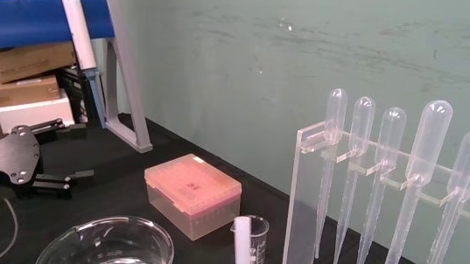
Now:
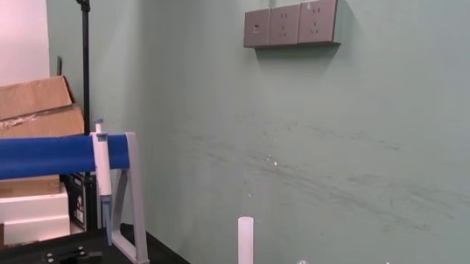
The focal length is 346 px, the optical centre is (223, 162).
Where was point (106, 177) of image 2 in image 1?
[85, 47]
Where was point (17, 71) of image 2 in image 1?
out of view
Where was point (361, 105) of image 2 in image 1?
out of view
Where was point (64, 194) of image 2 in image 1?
[65, 99]
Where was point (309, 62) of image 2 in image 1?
out of view
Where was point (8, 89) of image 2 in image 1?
out of view
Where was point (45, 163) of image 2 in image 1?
[6, 30]
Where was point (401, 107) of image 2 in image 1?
out of view
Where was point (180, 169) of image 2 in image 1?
[182, 54]
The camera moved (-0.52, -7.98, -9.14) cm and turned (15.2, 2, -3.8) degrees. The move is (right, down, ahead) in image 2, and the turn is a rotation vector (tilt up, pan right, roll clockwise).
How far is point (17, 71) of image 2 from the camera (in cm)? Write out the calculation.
Same point in image 1: out of view, so can't triangulate
Estimated depth ~ 236.0 cm
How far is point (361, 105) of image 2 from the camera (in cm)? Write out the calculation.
Same point in image 1: out of view, so can't triangulate
Estimated depth ~ 69.8 cm
